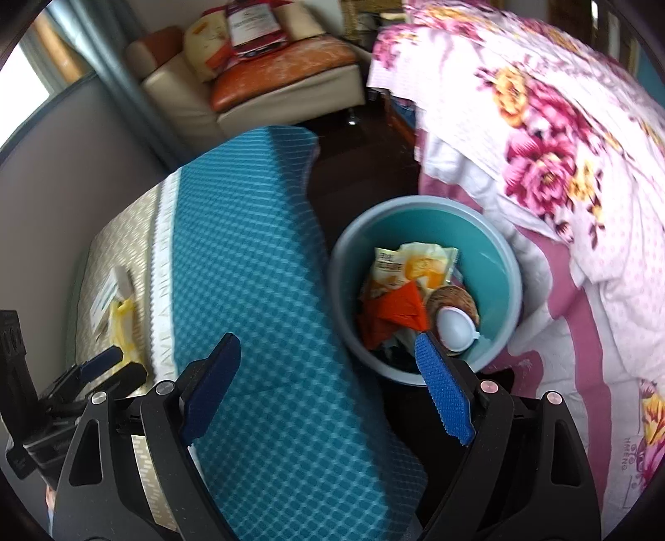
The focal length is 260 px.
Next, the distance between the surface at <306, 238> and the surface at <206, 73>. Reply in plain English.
Looks like 1.240 metres.
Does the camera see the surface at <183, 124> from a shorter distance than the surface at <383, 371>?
No
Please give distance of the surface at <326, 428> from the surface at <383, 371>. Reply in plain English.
They're about 0.086 metres apart.
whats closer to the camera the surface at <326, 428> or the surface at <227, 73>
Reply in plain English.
the surface at <326, 428>
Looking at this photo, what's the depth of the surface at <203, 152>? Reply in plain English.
That's 0.960 metres.
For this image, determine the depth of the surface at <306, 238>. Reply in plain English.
I'd estimate 0.279 metres.
